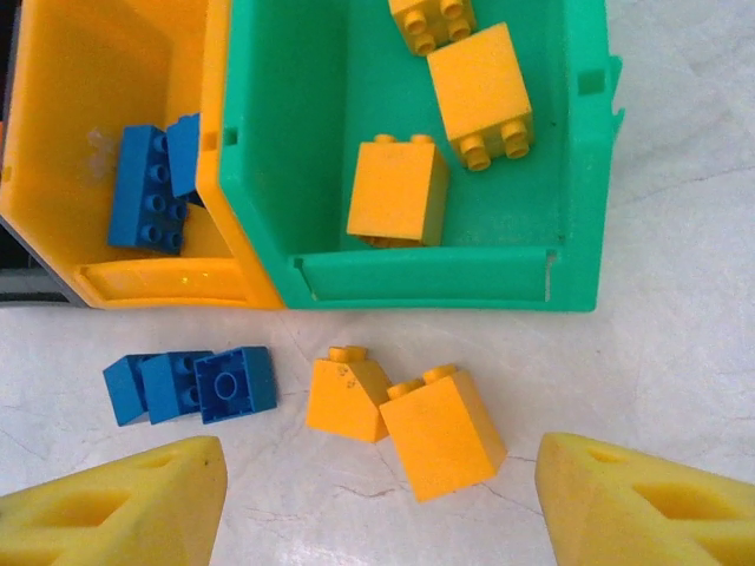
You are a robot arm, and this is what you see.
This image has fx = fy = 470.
Operator: Between the yellow brick at pixel [478, 81] and the yellow-orange bin at pixel [103, 65], which object is the farther one from the gripper's fingertips?
a) the yellow brick
b) the yellow-orange bin
Robot: b
Operator: Direction in the image for moving the yellow-orange bin at pixel [103, 65] to the blue brick at pixel [234, 377]? Choose up or down.
a) down
b) up
Robot: a
Operator: Assuming the blue brick at pixel [234, 377] does not move, does the gripper need to slide leftward to line up with it?
a) No
b) Yes
Robot: b
